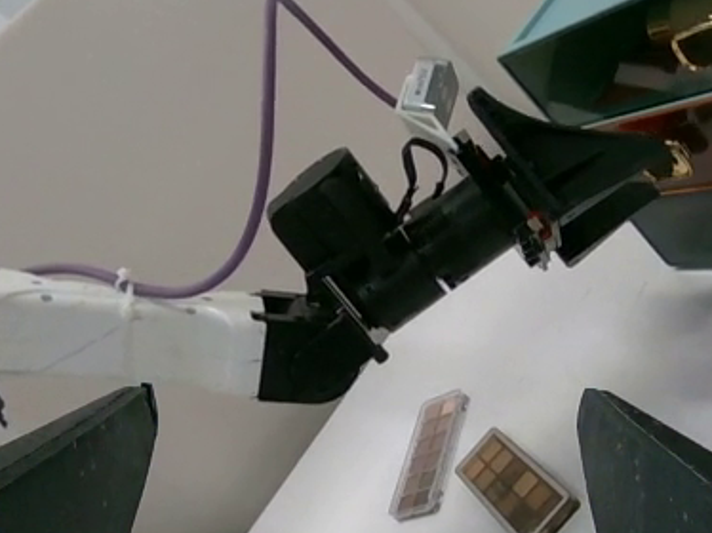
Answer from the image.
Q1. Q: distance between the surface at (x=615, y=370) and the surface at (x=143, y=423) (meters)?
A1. roughly 0.496 m

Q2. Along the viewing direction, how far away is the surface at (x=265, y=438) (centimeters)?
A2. roughly 91.8 cm

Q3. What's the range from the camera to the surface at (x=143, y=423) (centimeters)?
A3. roughly 14.6 cm

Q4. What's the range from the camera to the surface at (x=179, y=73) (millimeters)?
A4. roughly 904 mm

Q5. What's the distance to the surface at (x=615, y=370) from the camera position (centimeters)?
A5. roughly 57.3 cm

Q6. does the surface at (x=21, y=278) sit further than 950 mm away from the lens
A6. no

